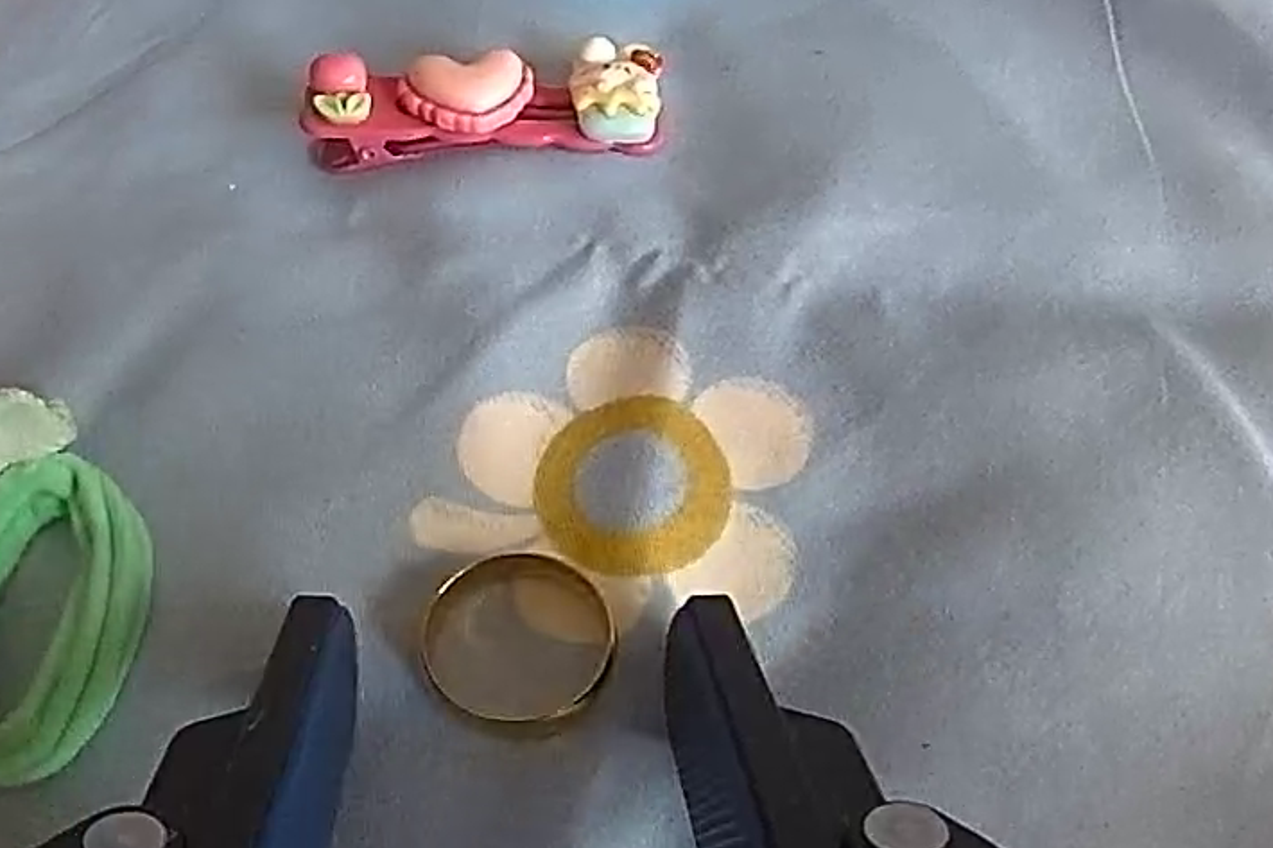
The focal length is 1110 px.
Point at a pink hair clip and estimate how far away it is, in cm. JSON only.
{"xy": [443, 104], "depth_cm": 17.2}
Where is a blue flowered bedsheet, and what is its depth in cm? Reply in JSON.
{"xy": [1261, 348], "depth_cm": 13.2}
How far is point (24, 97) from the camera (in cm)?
20.7
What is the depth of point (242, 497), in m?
0.141
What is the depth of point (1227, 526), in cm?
11.7
